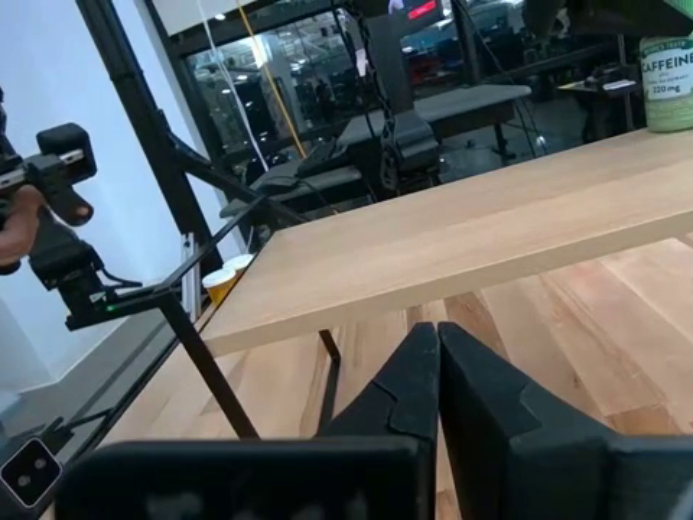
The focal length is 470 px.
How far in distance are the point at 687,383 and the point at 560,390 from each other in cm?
8.4

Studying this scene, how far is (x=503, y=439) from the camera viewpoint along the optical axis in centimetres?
5.8

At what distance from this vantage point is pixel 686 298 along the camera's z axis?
0.38 meters

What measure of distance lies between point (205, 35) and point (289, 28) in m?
0.62

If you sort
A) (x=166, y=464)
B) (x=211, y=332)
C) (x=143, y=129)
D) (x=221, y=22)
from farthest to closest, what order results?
1. (x=221, y=22)
2. (x=143, y=129)
3. (x=211, y=332)
4. (x=166, y=464)

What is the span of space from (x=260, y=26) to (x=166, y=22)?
0.66m

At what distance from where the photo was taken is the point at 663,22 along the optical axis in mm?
312

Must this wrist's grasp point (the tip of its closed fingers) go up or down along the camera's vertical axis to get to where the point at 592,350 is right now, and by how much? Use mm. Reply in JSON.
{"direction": "down", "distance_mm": 55}

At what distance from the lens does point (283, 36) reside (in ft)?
11.19

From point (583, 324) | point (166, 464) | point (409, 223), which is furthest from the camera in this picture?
point (583, 324)

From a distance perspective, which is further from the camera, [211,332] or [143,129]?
[143,129]

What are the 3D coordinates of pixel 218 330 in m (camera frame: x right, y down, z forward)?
(-0.069, 0.038, 0.264)

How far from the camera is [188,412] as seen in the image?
48.6 cm

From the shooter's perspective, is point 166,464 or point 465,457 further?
point 465,457

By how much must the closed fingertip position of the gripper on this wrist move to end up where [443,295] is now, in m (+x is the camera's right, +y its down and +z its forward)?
(0.027, -0.001, 0.127)

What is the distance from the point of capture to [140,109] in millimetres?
718

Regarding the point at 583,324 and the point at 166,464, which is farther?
the point at 583,324

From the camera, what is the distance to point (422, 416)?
0.06 m

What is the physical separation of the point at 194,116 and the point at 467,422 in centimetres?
398.1

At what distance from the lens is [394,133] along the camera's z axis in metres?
0.68

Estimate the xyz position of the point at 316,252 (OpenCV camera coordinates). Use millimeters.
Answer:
(-20, -6, 341)

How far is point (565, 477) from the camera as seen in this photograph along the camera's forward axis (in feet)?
0.14

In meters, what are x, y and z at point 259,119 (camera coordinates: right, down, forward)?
(-0.648, -1.066, 3.641)

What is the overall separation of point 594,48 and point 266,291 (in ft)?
11.85

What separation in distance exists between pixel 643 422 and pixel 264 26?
12.051 ft

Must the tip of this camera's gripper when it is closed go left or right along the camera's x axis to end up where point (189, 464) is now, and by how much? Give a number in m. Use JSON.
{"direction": "left", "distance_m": 0.035}

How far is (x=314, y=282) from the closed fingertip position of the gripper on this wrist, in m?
0.18
